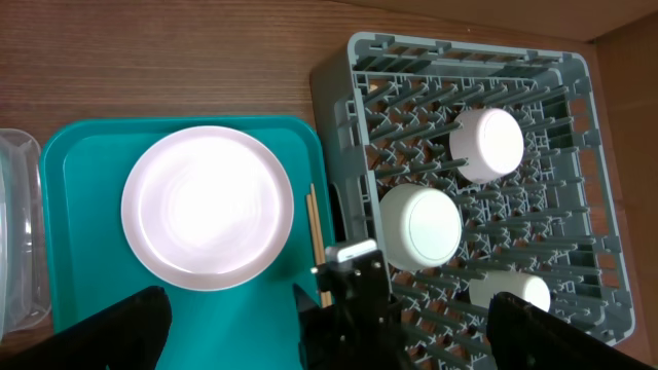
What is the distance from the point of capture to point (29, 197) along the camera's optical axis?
0.32 m

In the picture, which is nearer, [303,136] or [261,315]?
[261,315]

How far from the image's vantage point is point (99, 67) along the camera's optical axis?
367 millimetres

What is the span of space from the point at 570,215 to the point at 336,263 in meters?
0.54

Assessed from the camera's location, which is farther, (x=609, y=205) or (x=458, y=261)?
(x=609, y=205)

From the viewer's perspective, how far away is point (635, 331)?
2.376 feet

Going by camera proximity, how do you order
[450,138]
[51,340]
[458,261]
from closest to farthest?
1. [51,340]
2. [450,138]
3. [458,261]

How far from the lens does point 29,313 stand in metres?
0.31

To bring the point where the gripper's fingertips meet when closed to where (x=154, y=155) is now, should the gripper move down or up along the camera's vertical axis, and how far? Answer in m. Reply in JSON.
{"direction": "up", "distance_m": 0.067}

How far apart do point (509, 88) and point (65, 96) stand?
2.255ft

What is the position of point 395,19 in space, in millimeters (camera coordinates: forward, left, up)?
(551, -108, 276)

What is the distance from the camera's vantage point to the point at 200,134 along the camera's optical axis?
0.39 m

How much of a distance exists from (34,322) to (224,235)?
189 mm

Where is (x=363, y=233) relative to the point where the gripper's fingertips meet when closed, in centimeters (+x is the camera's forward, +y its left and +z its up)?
(30.9, -4.1, -2.4)

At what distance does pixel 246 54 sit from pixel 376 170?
23.3 centimetres

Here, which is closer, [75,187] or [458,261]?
[75,187]

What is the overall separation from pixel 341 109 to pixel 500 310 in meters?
0.35

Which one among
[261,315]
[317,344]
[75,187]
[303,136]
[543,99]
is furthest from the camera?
[543,99]

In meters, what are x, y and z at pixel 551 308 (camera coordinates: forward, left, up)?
(0.609, -0.408, -0.227)

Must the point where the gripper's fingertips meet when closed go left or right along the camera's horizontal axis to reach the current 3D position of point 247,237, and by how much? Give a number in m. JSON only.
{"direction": "left", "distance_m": 0.099}

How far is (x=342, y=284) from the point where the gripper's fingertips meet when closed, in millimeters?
178

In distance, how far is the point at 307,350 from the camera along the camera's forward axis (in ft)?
0.91

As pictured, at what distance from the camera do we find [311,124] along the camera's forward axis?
466 mm

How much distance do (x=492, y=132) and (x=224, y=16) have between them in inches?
15.73

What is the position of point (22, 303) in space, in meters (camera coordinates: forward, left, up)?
(0.312, 0.290, -0.111)

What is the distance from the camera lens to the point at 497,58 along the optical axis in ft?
1.72

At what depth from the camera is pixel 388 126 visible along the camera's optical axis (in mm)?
446
